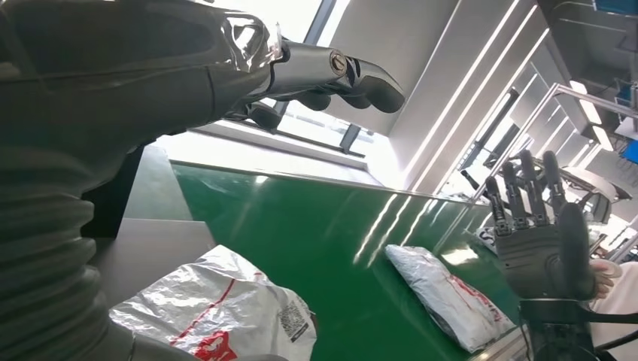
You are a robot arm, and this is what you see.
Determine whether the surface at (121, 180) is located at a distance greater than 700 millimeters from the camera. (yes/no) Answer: No
